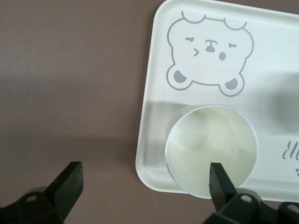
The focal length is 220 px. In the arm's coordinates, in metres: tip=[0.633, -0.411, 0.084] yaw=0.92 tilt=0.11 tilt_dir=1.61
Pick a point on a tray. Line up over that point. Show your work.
Tray: at (269, 40)
Where the gripper would land: (144, 145)
Error right in the picture ≈ 0.151 m
Error up in the picture ≈ 0.120 m
Picture right, in the arm's axes = (cos(yaw), sin(yaw)) = (cos(0.92), sin(0.92)) = (0.606, 0.796)
Picture up, in the arm's axes = (-sin(yaw), cos(yaw)) = (-0.796, 0.606)
Move = error right × picture right + error up × picture up = 0.151 × (0.606, 0.796) + 0.120 × (-0.796, 0.606) = (-0.004, 0.193) m
Goal = tip + move = (0.633, -0.411) + (-0.004, 0.193) = (0.629, -0.218) m
Length of the move = √((-0.004)² + 0.193²) = 0.193 m
Lined up before moving (within 0.02 m)? 0.193 ≥ 0.02, so no
